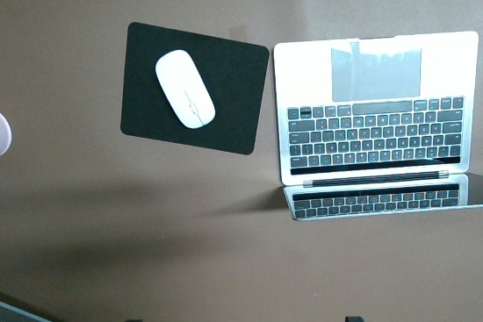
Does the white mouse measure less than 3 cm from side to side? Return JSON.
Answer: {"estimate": false}
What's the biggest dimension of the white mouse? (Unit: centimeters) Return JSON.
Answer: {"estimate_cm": 11.2}
